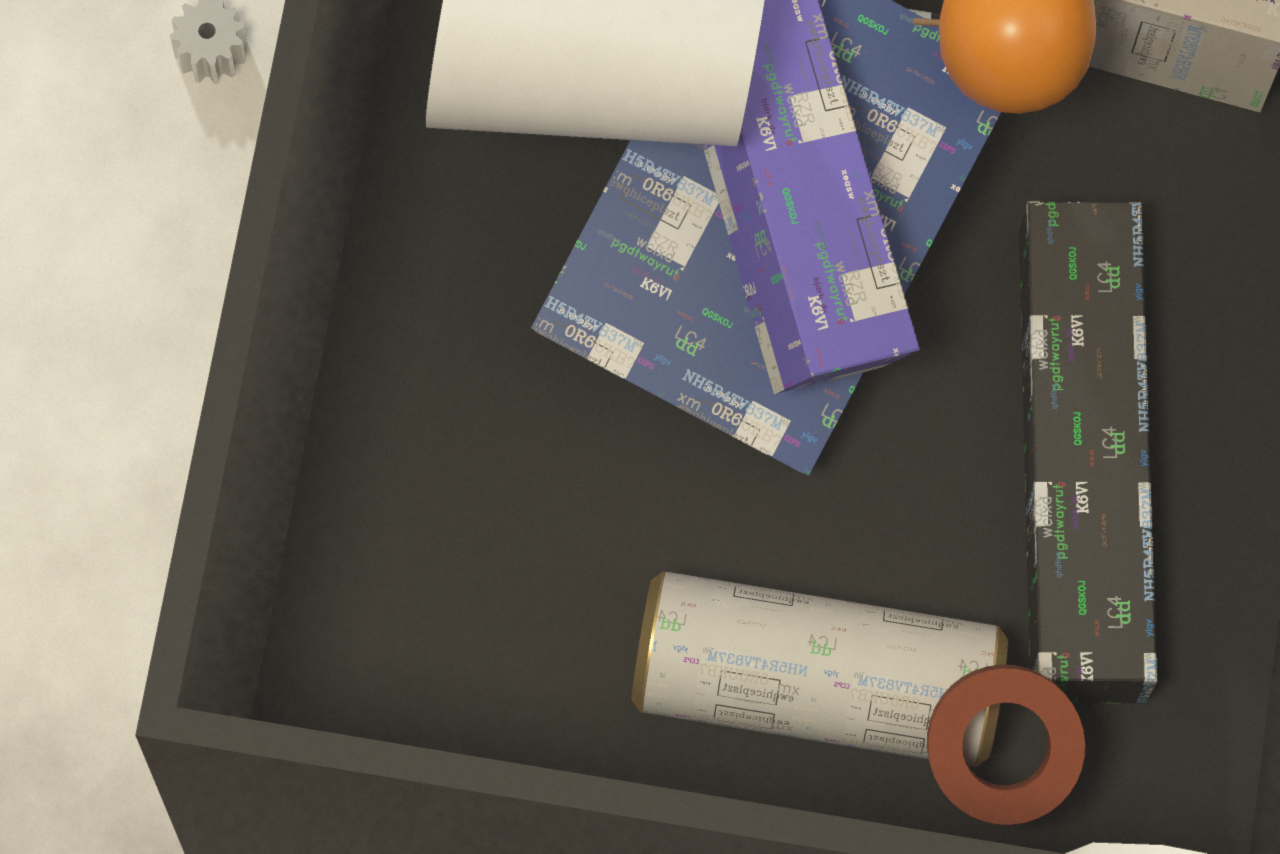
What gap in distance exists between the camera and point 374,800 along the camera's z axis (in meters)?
1.471

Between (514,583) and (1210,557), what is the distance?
0.265 m

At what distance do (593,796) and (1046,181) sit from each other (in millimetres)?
406

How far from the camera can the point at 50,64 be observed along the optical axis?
173.8 centimetres

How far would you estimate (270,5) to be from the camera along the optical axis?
1747 millimetres

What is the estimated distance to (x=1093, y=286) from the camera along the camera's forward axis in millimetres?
1676

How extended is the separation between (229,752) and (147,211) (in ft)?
1.140

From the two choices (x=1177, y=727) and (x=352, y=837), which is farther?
(x=1177, y=727)

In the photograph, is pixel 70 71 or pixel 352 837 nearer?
pixel 352 837

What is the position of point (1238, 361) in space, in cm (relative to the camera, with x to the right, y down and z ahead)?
(23.1, -2.5, 170.6)

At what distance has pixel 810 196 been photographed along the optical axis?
62.90 inches

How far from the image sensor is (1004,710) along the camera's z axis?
1664 mm

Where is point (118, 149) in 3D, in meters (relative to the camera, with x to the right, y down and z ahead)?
(-0.204, -0.109, 1.728)

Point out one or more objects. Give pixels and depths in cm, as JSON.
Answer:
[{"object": "gear", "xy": [208, 40], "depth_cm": 172.1}, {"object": "can", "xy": [807, 665], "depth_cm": 161.4}]

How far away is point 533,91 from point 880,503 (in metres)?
0.246

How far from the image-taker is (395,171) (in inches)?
67.88

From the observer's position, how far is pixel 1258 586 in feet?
5.511
